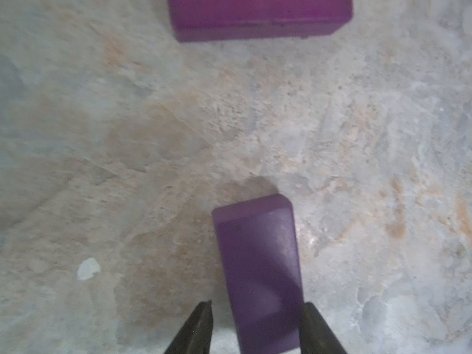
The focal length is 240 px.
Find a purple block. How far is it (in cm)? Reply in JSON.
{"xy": [260, 245], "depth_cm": 8.4}
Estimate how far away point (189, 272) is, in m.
0.10
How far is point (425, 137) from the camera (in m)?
0.11
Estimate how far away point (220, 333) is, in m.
0.10
